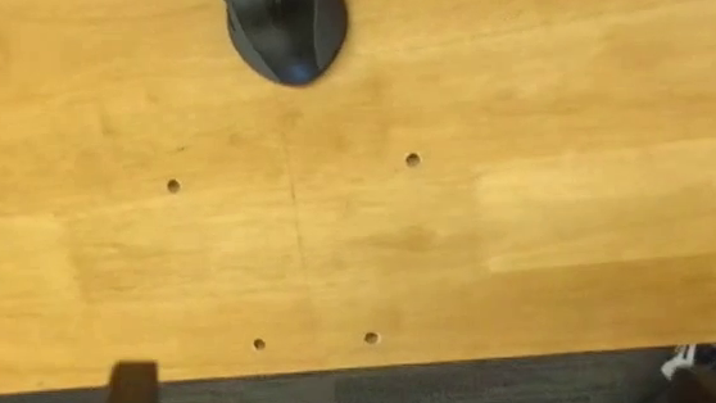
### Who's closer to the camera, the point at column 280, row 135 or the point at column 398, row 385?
the point at column 280, row 135

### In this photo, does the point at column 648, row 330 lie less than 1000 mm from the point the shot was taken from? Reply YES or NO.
YES

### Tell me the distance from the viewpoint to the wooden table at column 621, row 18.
591 mm

